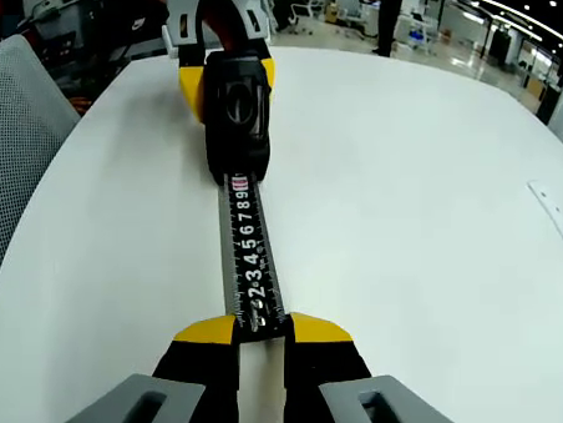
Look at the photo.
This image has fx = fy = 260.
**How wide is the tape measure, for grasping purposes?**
26 mm

